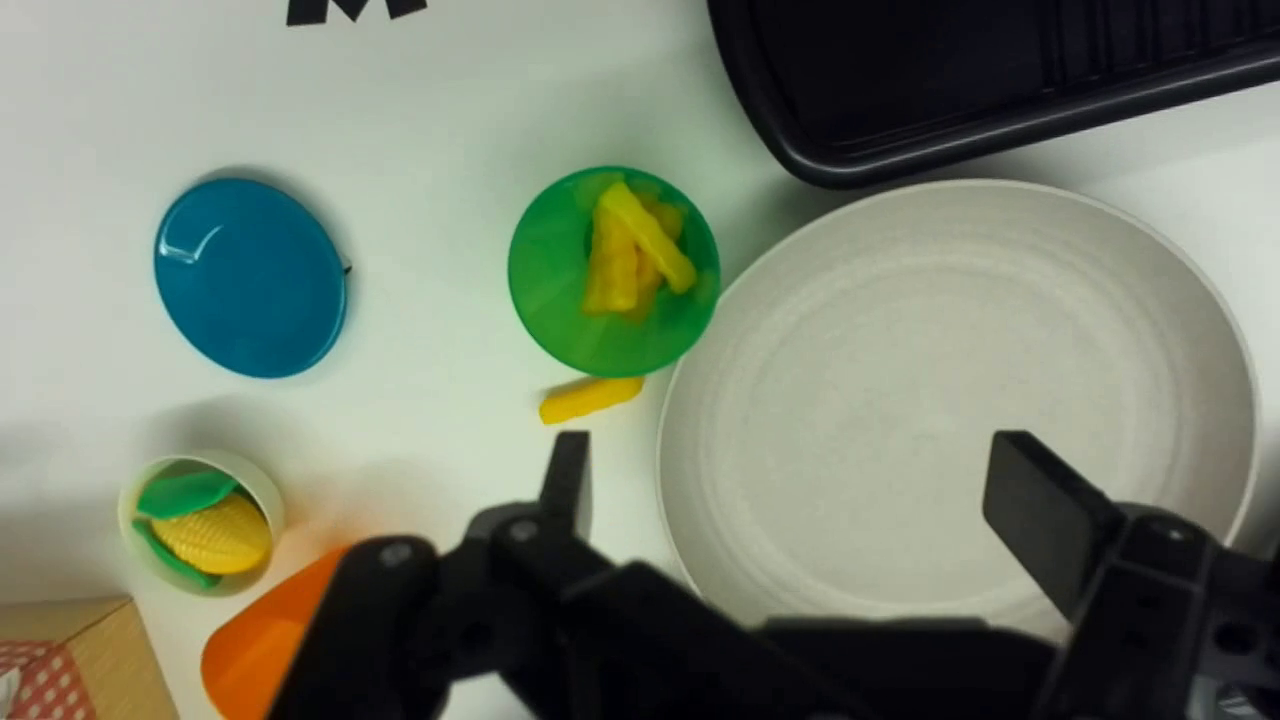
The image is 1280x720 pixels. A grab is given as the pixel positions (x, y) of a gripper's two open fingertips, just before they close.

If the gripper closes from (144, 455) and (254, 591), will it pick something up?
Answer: Yes

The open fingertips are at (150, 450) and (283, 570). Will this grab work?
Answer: Yes

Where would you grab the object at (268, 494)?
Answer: [[154, 448], [273, 579]]

